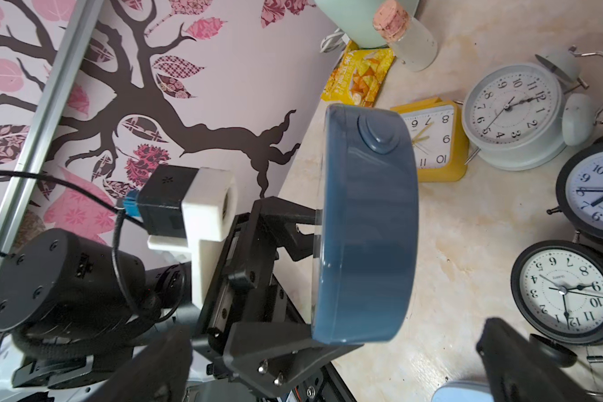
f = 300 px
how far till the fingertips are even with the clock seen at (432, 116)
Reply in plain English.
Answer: For the fingertips to be even with the clock seen at (432, 116), the arm must advance 37.0 centimeters.
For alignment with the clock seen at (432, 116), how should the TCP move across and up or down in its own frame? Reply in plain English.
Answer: Aligning the claw with the clock seen at (432, 116) in the gripper's frame takes 13.8 centimeters to the right and 4.6 centimeters down.
